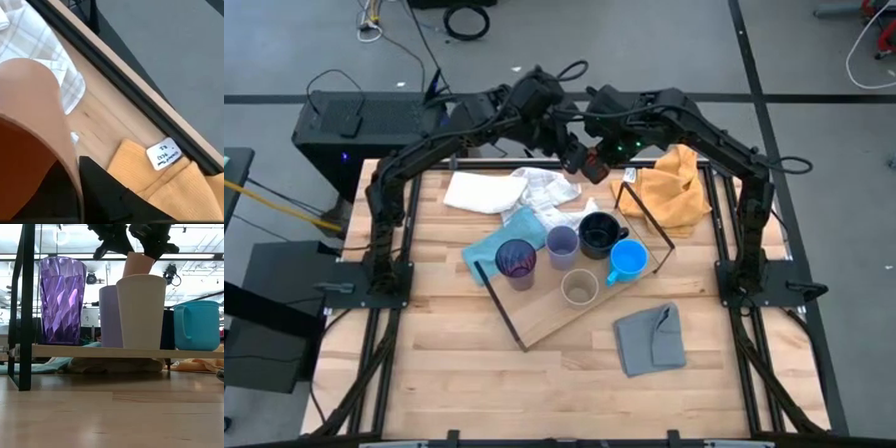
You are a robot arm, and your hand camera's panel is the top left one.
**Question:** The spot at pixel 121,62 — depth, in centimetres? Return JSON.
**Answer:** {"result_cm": 44.1}

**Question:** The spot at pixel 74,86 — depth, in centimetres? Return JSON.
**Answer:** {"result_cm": 40.3}

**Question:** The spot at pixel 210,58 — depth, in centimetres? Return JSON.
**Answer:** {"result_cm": 151.8}

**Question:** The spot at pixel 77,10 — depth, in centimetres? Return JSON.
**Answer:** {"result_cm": 84.8}

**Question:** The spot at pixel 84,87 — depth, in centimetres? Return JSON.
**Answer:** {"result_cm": 41.0}

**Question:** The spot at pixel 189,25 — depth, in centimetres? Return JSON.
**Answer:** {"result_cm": 151.8}

